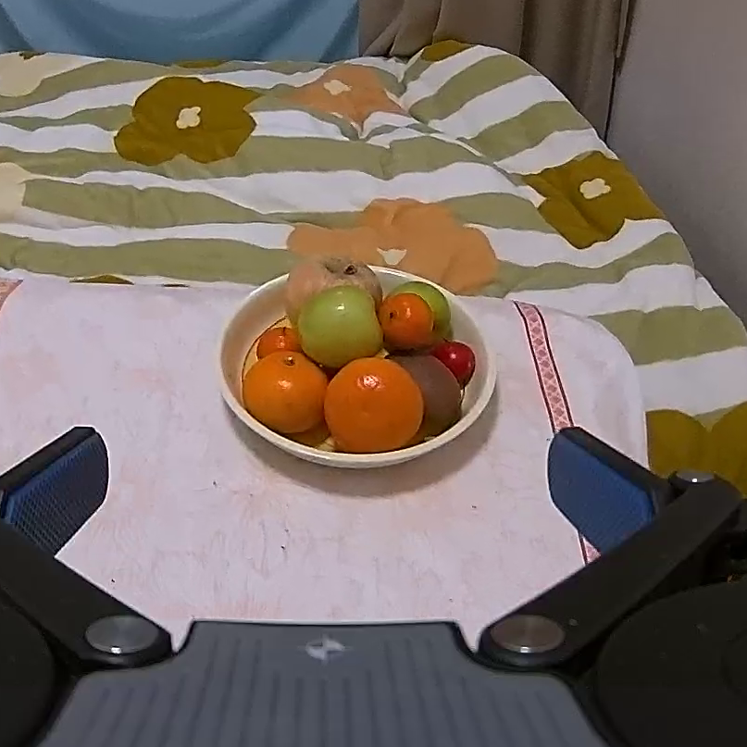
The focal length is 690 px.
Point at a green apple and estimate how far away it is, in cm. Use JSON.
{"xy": [335, 321], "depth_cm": 44.2}
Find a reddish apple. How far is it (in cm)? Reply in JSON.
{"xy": [453, 354], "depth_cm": 48.2}
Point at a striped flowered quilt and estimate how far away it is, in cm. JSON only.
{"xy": [448, 167], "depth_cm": 104.6}
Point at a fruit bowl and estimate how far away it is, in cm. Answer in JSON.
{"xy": [263, 308], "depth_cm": 53.3}
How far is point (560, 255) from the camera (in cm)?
92.3
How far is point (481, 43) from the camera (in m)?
1.406
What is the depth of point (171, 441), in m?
0.455
